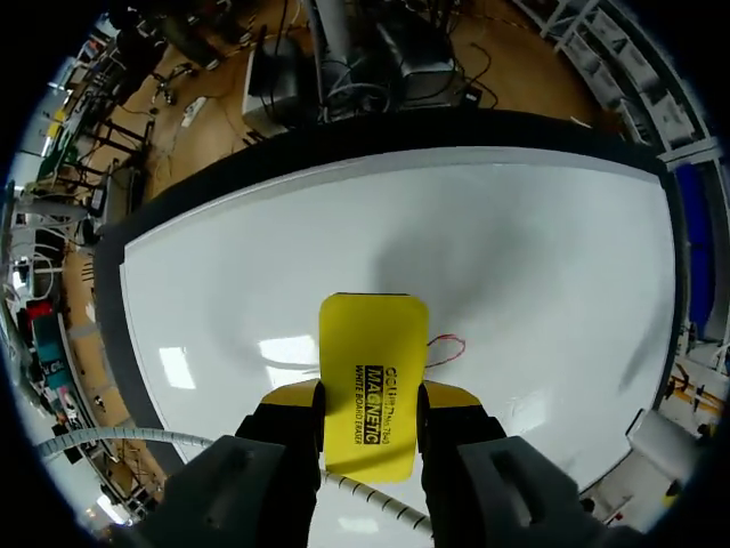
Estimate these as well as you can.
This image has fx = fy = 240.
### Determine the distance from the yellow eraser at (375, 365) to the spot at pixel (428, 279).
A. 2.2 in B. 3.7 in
B

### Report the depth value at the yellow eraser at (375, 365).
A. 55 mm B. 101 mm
B

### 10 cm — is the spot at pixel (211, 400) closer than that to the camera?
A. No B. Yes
A

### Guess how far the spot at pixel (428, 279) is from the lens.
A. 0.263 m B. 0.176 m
B

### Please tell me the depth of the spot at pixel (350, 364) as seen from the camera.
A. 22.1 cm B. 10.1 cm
B

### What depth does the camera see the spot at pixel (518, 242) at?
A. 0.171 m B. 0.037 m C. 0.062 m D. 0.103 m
A

